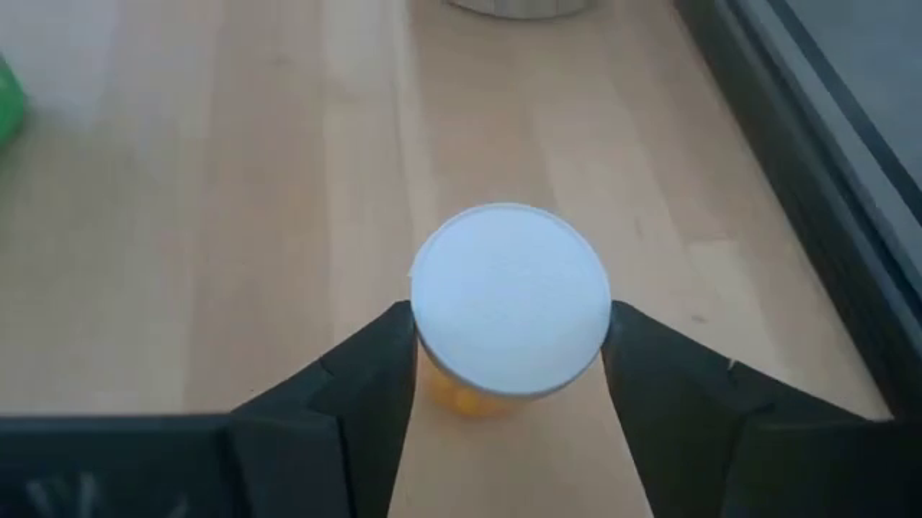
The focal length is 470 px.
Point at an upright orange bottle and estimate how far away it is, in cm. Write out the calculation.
Position in the image: (506, 300)
Opposite edges: (489, 205), (535, 399)
Apparent size = √((535 - 489)² + (399 - 205)²) = 199 px
True size ≈ 4.7 cm
Depth = focal length · true size / apparent size = 470 · 4.7 / 199 = 11.1 cm
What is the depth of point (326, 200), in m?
0.19
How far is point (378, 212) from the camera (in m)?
0.19
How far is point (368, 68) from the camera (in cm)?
22.2
